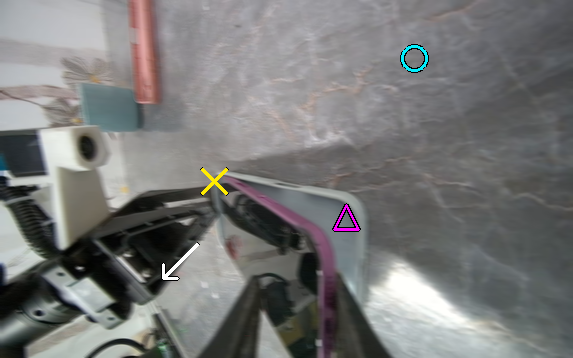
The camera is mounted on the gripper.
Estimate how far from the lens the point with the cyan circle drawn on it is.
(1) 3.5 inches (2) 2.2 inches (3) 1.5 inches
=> 1
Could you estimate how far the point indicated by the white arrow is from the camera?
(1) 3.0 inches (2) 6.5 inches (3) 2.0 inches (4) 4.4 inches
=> 2
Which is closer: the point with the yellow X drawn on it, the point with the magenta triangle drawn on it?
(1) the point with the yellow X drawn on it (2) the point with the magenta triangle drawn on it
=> 2
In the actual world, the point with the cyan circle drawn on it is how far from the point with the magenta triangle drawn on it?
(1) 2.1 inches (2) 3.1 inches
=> 2
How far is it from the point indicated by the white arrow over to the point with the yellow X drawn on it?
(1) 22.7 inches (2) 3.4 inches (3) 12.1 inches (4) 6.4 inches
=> 2
